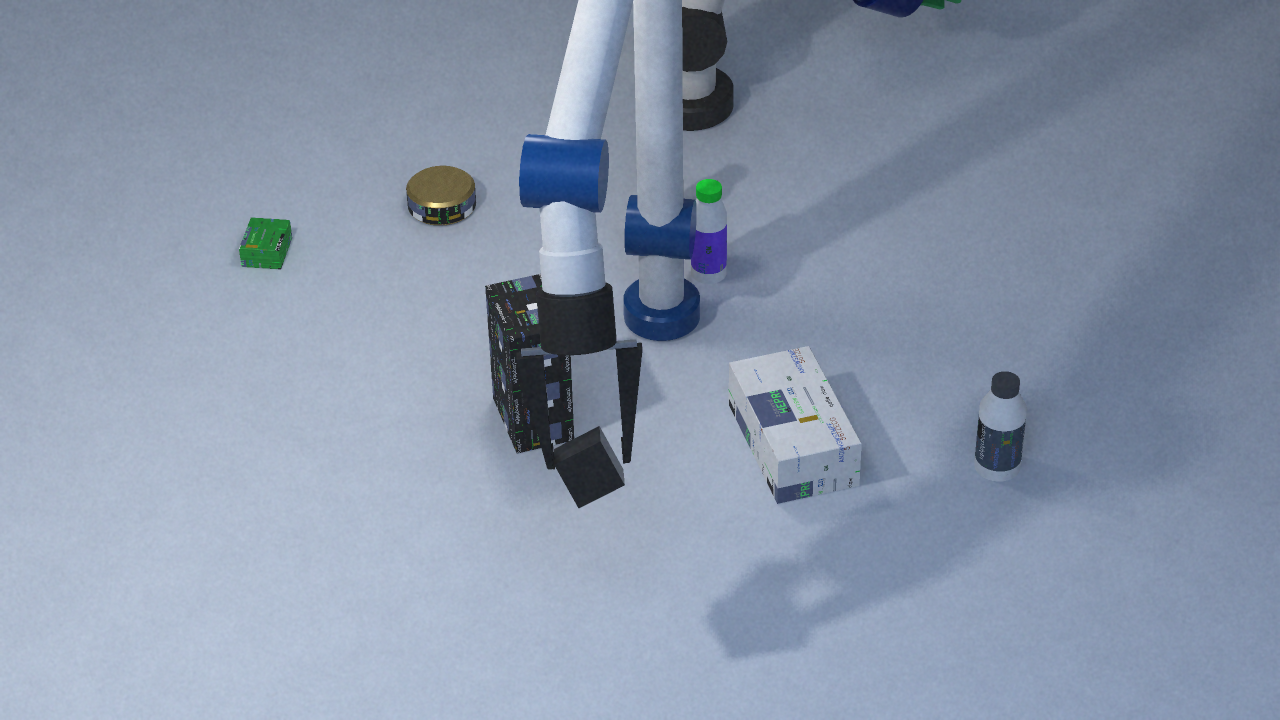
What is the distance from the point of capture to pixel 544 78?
3.43 metres

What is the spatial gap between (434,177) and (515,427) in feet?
1.58

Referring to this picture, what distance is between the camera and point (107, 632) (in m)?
2.68

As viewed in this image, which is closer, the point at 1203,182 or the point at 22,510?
the point at 22,510

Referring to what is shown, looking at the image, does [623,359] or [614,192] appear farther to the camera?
[614,192]

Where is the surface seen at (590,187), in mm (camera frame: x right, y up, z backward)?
(-46, 160, -2402)

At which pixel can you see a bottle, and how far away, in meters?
(1001, 429), 2.779 meters

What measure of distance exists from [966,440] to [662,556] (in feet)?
1.25

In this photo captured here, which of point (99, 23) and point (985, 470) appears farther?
point (99, 23)

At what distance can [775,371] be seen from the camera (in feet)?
9.44

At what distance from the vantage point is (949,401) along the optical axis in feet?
9.61

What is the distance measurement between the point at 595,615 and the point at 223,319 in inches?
26.00

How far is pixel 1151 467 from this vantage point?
2842 mm

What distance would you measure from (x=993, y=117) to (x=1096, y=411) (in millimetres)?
572

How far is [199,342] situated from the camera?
302.9 centimetres

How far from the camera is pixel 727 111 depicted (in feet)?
10.96

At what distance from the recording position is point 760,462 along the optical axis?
284.2 centimetres

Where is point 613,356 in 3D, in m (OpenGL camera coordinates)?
(-0.031, 0.004, -2.998)

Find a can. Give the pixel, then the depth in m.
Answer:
(441, 195), 3.179 m
